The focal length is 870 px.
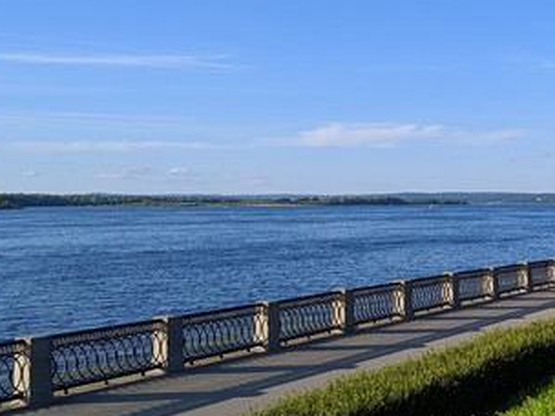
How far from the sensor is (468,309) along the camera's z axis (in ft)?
76.2

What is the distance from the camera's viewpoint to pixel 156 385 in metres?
14.3

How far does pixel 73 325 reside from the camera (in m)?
33.5

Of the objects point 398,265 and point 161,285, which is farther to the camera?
point 398,265

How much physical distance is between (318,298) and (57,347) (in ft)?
20.2

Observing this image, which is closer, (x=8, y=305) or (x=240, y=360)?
(x=240, y=360)

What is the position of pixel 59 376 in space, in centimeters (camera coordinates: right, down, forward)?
(-328, 257, 1391)

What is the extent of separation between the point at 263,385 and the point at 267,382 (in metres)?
0.29

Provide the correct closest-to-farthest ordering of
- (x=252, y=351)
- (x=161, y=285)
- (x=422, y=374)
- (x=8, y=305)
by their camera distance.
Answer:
1. (x=422, y=374)
2. (x=252, y=351)
3. (x=8, y=305)
4. (x=161, y=285)

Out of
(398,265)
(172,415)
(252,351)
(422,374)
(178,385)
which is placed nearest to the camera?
(422,374)

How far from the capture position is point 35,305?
40.7 meters

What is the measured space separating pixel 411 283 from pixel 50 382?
10686 mm

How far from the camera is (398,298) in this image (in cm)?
2129

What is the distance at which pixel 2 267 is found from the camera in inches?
2484

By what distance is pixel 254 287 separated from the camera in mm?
45500

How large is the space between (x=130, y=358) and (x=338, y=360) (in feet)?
11.9

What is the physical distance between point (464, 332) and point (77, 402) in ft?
28.5

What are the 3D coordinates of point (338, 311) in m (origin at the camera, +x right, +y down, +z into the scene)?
(1.38, 2.30, 19.41)

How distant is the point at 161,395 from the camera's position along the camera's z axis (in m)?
13.5

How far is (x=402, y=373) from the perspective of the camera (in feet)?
32.6

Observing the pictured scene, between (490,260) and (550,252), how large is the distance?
12.7 meters

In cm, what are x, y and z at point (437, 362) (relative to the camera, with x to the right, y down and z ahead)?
(196, 189, 1056)

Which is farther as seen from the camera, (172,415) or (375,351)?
(375,351)
